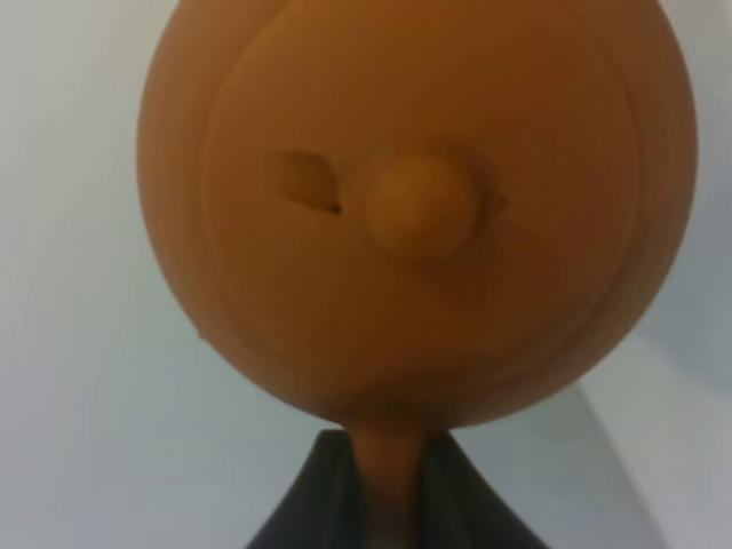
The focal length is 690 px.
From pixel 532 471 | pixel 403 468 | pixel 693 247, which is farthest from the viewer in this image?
pixel 532 471

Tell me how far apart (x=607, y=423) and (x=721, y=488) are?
36 millimetres

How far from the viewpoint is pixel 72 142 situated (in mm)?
194

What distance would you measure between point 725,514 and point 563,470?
0.05 meters

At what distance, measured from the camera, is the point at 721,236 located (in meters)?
0.16

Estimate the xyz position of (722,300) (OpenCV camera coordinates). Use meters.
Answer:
(0.087, 0.007, 0.171)

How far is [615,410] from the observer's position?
0.22 meters

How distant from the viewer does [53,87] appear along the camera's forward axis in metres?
0.19

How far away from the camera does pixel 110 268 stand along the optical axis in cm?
20.3

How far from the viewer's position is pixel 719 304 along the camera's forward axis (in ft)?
0.56

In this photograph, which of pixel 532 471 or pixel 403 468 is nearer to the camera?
pixel 403 468

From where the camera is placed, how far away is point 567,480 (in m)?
0.24

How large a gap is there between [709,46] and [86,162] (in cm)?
15.7

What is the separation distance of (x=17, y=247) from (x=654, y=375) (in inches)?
7.40

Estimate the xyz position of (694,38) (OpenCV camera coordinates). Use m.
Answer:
(0.066, -0.047, 0.140)

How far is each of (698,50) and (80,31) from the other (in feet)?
0.49

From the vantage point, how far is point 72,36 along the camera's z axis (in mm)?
186

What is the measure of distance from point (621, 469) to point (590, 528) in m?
0.03

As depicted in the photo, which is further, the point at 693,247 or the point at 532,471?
the point at 532,471

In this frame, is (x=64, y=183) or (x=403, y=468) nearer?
(x=403, y=468)

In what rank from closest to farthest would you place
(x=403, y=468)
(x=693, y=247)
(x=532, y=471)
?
(x=403, y=468) → (x=693, y=247) → (x=532, y=471)

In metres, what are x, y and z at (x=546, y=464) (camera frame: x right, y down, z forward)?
(0.063, 0.067, 0.244)

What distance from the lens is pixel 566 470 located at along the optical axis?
24.2 cm
